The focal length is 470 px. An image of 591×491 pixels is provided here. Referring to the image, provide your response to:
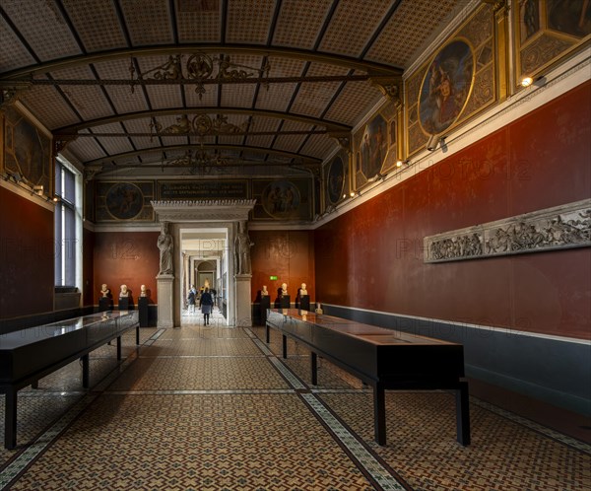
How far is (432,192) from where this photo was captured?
9000 mm

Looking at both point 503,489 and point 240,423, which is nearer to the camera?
point 503,489

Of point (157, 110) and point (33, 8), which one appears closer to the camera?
point (33, 8)

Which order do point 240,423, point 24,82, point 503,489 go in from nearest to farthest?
1. point 503,489
2. point 240,423
3. point 24,82

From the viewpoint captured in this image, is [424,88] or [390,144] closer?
[424,88]

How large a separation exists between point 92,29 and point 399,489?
946 cm

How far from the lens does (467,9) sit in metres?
7.72

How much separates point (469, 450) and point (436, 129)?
610 centimetres

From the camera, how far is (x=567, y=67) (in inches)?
215

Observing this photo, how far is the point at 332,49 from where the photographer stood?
33.2ft

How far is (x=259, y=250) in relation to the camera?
1973 cm

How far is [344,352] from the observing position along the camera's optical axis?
5.75m

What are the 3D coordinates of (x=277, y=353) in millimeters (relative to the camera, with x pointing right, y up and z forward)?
(-419, -2479, 10867)

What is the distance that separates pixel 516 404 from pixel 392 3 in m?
6.84

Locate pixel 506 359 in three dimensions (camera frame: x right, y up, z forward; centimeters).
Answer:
(303, -163, 678)

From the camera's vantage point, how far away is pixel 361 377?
5125 mm

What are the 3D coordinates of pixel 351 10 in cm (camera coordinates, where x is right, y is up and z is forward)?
(104, 437, 880)

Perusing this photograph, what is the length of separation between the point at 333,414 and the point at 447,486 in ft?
7.32

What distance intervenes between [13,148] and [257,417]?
918cm

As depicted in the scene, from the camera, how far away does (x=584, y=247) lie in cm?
524

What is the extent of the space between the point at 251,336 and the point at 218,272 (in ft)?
71.2

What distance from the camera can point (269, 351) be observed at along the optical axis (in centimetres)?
1125

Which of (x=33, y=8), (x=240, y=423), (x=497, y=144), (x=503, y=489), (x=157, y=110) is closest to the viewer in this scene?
(x=503, y=489)
